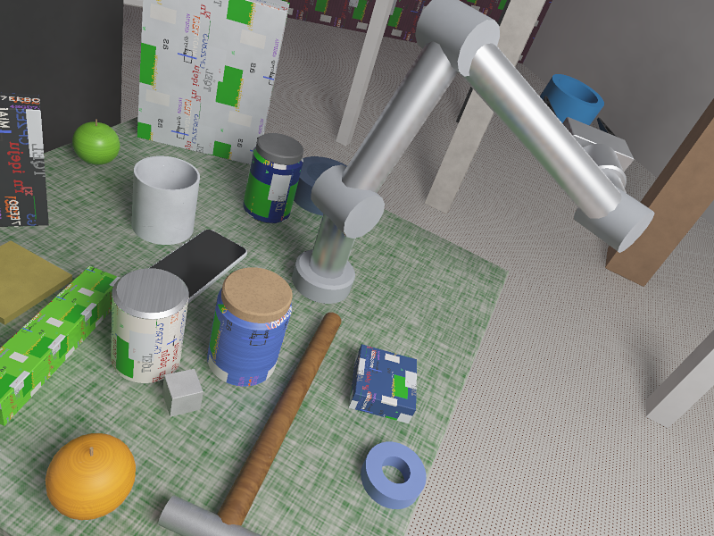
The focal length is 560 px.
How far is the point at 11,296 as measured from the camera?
25.44 inches

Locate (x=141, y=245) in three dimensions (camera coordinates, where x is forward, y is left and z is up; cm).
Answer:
(78.4, 29.9, 3.2)

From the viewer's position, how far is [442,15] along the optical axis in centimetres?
63.9

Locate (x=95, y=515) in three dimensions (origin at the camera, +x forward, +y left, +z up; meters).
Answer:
(0.476, 0.220, -0.209)

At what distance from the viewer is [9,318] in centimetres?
62.8

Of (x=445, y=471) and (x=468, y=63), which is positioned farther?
(x=445, y=471)

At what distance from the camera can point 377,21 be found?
223.0cm

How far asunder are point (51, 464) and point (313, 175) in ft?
2.159

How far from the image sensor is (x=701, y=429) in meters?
1.776

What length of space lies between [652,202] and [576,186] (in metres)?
1.699

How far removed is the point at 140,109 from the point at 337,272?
468 mm

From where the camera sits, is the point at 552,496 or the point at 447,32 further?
the point at 552,496

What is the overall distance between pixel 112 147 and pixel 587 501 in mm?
1367

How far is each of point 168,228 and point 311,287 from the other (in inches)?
8.42

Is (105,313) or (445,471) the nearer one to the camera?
(105,313)

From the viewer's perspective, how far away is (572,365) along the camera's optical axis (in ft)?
6.019

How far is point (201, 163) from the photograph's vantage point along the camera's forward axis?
980 mm

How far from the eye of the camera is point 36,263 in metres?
0.694

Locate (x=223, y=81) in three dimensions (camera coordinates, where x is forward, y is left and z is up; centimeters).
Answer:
(92.6, 21.9, 30.5)

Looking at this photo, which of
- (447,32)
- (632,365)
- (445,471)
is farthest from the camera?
(632,365)

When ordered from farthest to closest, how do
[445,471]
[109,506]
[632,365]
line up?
1. [632,365]
2. [445,471]
3. [109,506]

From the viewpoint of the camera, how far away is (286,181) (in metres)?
0.854

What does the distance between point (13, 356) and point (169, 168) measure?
1.149 feet
